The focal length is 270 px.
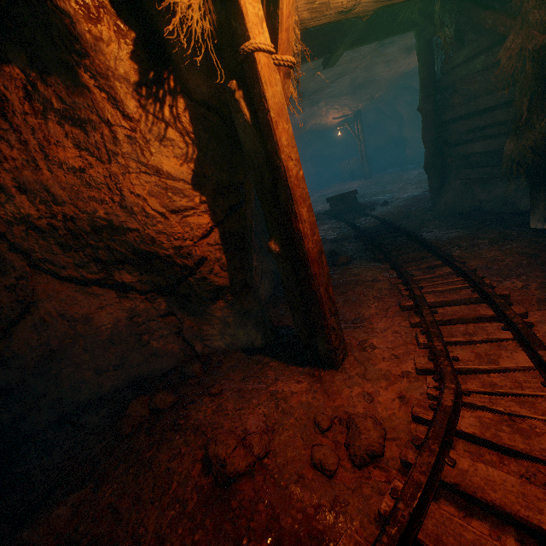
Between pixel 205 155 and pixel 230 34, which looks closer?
pixel 230 34

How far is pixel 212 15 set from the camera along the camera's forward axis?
2092 millimetres

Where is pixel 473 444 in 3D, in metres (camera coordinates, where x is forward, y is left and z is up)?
(1.91, -1.40, -1.20)

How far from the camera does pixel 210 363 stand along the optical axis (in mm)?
3809

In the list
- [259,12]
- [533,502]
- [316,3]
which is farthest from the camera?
[316,3]

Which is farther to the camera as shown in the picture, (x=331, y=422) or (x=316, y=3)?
(x=316, y=3)

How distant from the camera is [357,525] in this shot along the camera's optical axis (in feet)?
5.53

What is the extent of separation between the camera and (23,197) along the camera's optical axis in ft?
9.02

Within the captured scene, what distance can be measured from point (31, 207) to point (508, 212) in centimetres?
817

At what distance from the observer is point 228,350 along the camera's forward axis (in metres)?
4.03

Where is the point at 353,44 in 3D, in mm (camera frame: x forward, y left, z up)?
(5695, -1682, 4761)

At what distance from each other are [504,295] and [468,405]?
183 centimetres

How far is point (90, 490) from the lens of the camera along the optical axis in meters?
2.35

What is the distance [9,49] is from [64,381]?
342 centimetres

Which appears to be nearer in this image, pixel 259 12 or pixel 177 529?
pixel 177 529

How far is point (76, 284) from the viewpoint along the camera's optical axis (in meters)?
3.30

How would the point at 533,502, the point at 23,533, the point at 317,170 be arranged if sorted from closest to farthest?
1. the point at 533,502
2. the point at 23,533
3. the point at 317,170

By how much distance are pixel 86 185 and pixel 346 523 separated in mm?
3562

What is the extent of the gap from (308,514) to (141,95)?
3.60m

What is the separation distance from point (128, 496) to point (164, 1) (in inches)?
155

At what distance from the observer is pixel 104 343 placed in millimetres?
3520

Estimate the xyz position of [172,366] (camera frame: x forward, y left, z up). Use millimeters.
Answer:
(3852, 1414, -1318)

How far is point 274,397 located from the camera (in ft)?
9.17
